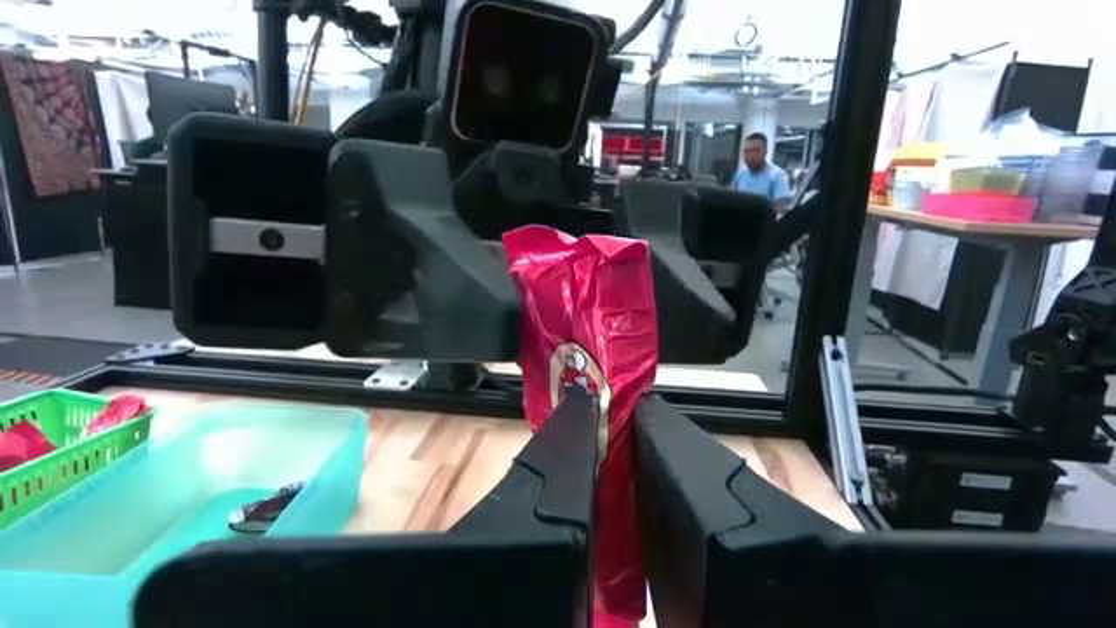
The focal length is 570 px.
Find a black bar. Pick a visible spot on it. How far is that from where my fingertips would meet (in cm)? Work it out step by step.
Where the fingertips would meet: pixel (615, 417), depth ~ 11.0 cm
Black bar: pixel (862, 75), depth ~ 46.3 cm
Ahead = object depth - fingertip depth = 46.3 - 11.0 = 35.3 cm
Right of the fingertips ~ 23.7 cm
Down from the fingertips ~ -22.0 cm
Distance = sqrt(ahead**2 + right**2 + down**2) = sqrt(35.3**2 + 23.7**2 + (-22.0)**2) = 47.9 cm
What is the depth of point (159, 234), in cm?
348.0
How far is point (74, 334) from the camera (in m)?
3.186
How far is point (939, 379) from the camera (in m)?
3.065
